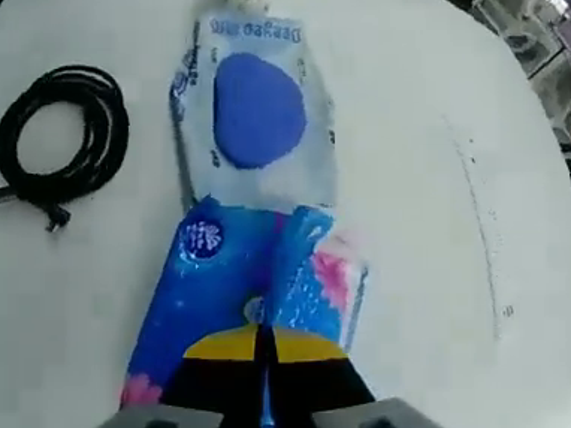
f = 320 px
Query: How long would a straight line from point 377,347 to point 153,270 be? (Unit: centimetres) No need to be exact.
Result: 18
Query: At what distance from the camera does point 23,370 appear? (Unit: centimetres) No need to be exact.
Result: 13
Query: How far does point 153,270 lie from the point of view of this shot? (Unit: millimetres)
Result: 184
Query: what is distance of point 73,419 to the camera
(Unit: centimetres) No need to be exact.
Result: 13
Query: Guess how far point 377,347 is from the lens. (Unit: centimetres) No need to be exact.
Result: 23
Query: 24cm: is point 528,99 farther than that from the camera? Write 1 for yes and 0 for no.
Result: 1
